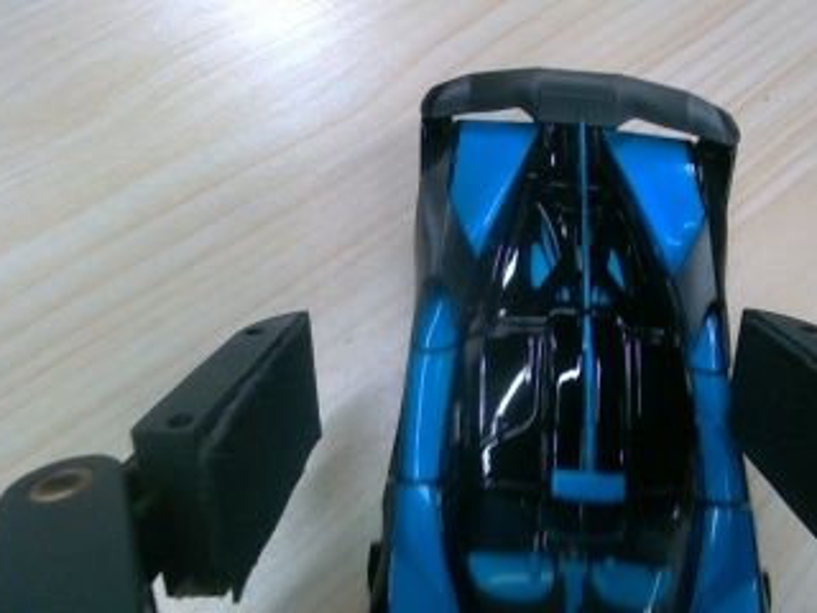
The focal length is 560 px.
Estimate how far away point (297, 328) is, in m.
0.087
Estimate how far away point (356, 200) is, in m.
0.145
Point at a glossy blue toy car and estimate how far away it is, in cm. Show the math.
Position in the image: (565, 499)
Endpoints: (412, 340), (726, 340)
Apparent size = 726 - 412 = 314 px
Real size ≈ 5.7 cm
Depth = focal length · real size / apparent size = 560 · 5.7 / 314 = 10.2 cm
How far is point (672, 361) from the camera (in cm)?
10.0
